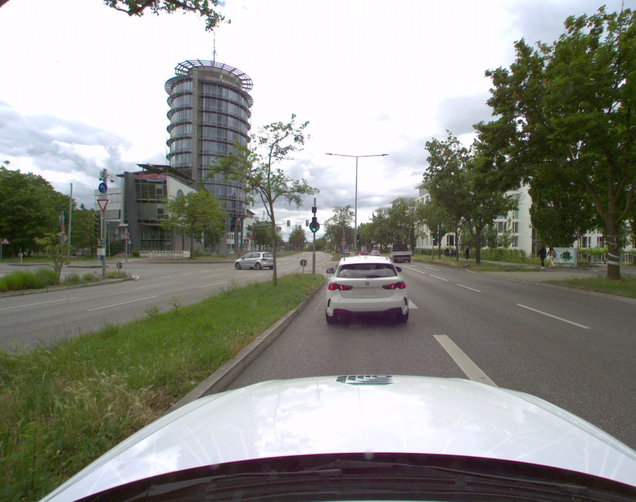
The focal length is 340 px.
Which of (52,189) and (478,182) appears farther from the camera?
(52,189)

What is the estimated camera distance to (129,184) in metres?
63.8

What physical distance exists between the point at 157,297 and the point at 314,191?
6.79 metres

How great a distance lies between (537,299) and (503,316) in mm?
3230

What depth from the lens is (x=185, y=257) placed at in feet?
185

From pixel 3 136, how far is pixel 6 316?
8.75 metres

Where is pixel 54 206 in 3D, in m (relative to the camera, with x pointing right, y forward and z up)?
(-37.03, 53.62, 6.36)

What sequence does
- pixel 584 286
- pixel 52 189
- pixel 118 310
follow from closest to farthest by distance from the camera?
1. pixel 118 310
2. pixel 584 286
3. pixel 52 189

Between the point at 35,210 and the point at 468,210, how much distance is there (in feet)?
189

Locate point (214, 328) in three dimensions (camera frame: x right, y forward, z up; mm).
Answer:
(-1700, 6056, -1295)

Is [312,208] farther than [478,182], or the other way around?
[312,208]

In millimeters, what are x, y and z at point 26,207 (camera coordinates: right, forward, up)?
(-38566, 50873, 5826)

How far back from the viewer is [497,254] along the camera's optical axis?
3576 cm

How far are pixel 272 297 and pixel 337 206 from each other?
67.1m

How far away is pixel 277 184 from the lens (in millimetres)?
11053

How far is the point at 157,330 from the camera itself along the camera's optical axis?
6132 mm

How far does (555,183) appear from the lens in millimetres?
13652

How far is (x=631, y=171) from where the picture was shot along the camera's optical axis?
12.3 meters

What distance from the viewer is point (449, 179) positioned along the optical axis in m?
25.3

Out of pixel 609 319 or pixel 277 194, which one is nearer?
pixel 609 319

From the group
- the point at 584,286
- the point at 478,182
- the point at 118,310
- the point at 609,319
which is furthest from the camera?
the point at 478,182

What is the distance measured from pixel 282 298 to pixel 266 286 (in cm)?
354

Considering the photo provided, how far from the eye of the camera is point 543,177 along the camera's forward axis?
1673 centimetres
